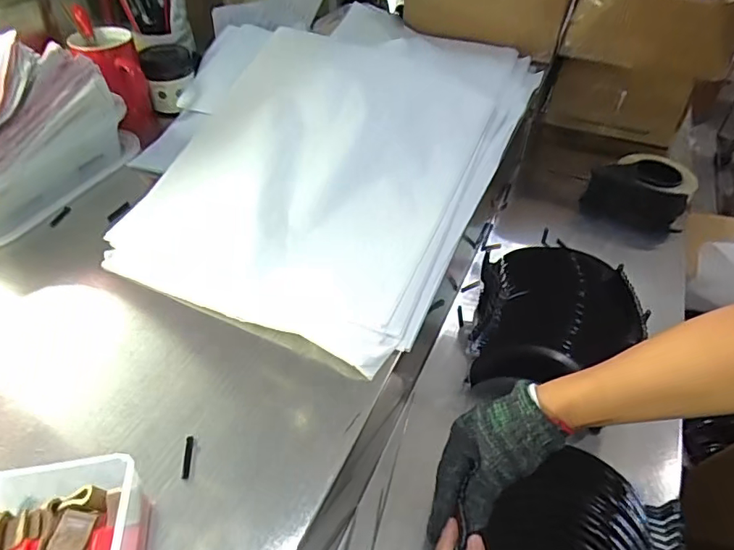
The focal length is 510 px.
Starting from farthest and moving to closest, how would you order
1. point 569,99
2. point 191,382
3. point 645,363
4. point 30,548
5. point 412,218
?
point 569,99 → point 412,218 → point 191,382 → point 645,363 → point 30,548

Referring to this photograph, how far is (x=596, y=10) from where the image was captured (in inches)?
33.17

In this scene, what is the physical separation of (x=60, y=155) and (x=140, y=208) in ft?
0.386

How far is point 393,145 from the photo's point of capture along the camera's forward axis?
0.658 metres

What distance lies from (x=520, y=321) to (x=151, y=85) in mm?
627

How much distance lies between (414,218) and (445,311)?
173 mm

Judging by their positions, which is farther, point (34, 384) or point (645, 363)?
point (34, 384)

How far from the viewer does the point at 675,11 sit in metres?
0.806

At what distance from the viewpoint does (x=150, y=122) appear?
0.774 meters

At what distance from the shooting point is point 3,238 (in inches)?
22.88

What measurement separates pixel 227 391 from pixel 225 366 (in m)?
0.027

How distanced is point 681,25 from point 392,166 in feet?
1.931

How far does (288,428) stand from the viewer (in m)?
0.422

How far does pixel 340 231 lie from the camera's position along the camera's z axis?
1.987 feet

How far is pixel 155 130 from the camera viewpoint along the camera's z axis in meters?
0.786

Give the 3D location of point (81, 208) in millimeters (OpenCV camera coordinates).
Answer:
(-343, -80, 631)

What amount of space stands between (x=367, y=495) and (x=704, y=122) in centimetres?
261.8

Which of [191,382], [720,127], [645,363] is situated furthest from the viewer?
[720,127]

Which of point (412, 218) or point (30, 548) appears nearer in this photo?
point (30, 548)

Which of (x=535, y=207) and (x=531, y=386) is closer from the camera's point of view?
(x=531, y=386)

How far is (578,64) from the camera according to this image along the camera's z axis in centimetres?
95.4

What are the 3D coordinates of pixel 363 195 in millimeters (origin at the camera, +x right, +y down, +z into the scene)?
(-4, -92, 590)

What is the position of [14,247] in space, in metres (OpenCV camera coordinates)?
(-0.396, -0.030, 0.593)
